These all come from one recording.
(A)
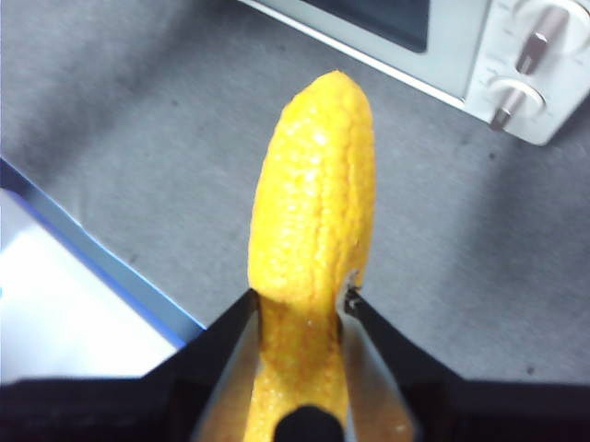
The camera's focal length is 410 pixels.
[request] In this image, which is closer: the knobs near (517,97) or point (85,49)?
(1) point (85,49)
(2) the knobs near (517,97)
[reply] 2
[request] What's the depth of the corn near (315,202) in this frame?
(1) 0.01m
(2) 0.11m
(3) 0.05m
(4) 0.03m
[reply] 2
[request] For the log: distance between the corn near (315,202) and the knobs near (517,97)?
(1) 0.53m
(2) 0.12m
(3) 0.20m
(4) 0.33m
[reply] 3
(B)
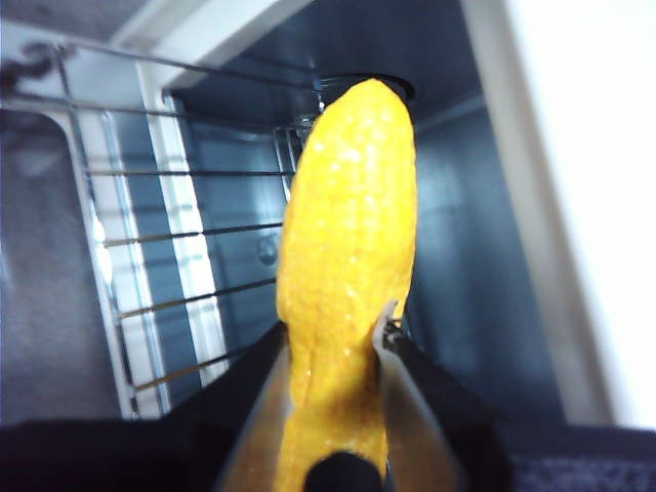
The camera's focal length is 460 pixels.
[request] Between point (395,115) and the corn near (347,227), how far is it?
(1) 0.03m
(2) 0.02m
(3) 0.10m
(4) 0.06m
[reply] 1
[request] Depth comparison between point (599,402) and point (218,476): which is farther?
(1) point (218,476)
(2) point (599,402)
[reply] 2
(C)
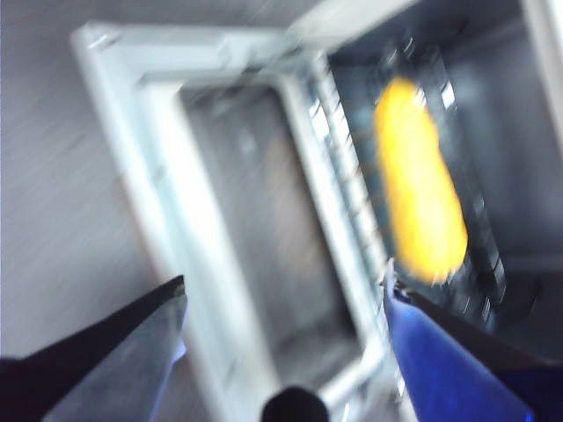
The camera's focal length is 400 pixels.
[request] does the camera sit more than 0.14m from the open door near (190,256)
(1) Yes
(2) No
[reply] 1
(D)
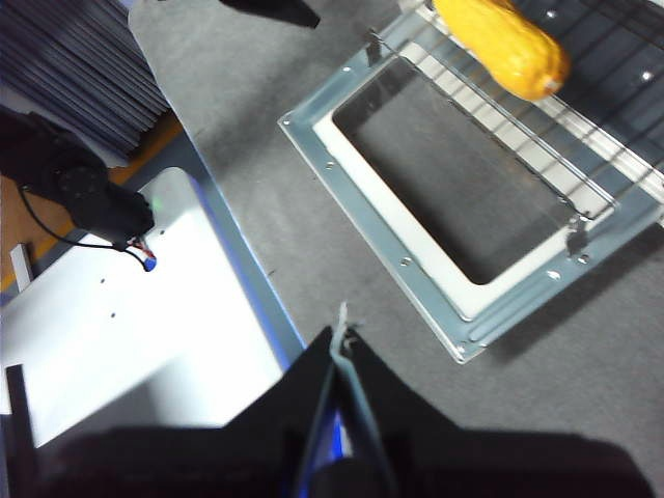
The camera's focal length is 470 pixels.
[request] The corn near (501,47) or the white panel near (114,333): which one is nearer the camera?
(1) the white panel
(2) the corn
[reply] 2
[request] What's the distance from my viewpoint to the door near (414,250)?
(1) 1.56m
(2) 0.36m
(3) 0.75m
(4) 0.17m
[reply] 2
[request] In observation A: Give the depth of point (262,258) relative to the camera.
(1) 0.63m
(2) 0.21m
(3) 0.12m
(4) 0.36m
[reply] 3
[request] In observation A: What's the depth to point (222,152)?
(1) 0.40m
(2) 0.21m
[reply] 1
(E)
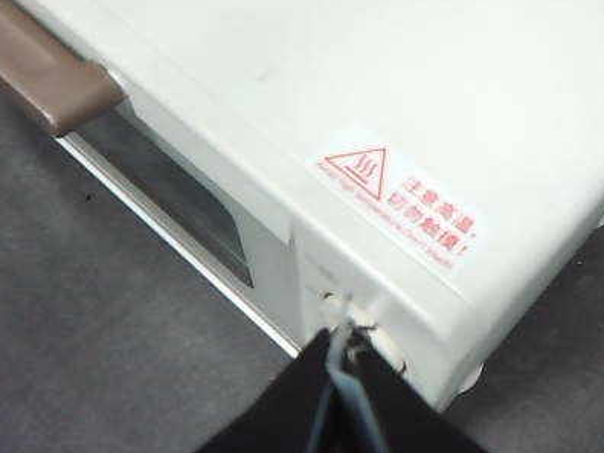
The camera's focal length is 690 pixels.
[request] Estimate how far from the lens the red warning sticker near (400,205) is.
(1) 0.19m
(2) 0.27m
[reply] 1
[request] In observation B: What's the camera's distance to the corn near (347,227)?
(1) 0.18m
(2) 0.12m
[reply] 2
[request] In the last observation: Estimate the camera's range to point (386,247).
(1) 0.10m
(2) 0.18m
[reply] 2
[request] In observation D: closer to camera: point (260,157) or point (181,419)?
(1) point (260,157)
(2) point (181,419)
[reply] 2
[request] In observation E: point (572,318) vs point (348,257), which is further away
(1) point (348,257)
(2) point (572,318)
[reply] 2
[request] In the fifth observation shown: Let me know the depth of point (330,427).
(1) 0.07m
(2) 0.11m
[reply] 2
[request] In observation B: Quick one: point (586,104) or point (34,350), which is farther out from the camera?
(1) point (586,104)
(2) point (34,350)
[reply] 2
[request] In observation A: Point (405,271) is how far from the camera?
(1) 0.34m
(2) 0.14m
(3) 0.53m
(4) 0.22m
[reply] 1
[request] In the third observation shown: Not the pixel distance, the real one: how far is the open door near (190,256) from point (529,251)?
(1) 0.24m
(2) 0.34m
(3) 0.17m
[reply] 2
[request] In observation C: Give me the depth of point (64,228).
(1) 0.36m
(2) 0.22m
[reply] 2
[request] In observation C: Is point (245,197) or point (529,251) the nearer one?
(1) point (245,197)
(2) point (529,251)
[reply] 1
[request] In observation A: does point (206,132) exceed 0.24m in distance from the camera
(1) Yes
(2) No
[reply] 1
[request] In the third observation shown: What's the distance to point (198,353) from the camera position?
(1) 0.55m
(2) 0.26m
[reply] 2
